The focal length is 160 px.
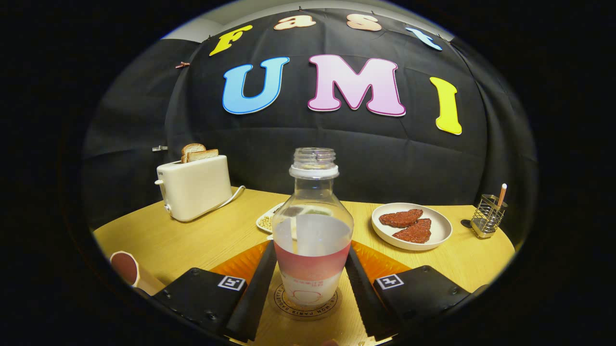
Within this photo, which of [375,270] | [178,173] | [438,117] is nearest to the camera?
[375,270]

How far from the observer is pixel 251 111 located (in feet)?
1.715

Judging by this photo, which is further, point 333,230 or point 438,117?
point 438,117

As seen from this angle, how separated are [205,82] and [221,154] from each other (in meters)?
0.496

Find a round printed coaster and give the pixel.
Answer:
[307,314]

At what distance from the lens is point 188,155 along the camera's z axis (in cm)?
30.7

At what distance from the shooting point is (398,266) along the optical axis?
3.34 inches

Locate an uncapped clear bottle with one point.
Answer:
(312, 230)

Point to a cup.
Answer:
(129, 269)

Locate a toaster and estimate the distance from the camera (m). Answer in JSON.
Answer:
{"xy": [195, 186], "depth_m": 0.312}

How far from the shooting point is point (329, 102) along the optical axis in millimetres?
466

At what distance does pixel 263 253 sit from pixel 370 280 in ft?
0.282

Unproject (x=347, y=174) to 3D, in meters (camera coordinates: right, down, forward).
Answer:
(0.116, -0.018, 0.526)

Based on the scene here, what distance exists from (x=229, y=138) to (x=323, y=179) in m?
0.624

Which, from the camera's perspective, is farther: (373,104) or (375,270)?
(373,104)

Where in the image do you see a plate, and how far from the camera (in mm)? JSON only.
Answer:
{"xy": [412, 226], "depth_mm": 290}

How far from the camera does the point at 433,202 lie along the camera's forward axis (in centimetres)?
49.8

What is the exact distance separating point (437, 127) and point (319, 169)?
0.596 metres

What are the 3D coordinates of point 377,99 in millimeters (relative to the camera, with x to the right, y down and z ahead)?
(215, -308, 434)

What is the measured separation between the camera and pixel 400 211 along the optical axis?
1.248 ft

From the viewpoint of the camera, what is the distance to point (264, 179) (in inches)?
23.26

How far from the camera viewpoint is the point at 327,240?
94 mm
